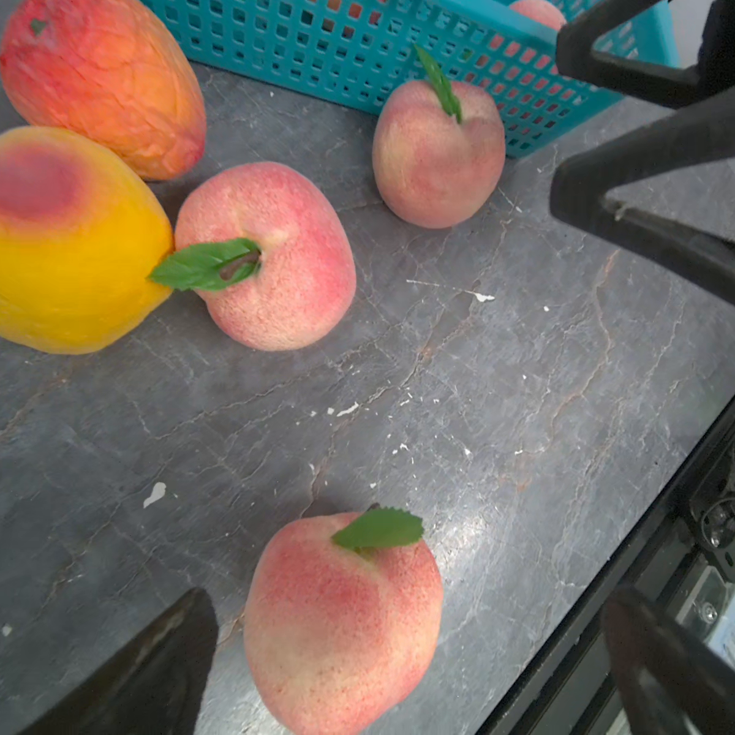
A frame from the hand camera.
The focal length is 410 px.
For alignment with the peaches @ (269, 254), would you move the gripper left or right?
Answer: Left.
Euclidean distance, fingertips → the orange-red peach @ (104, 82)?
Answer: 0.209 m.
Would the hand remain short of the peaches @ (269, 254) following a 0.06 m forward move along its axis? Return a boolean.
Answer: True
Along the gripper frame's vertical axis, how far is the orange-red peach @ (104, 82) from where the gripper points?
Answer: 0.110 m up.
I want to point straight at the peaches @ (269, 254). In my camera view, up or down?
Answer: Up.
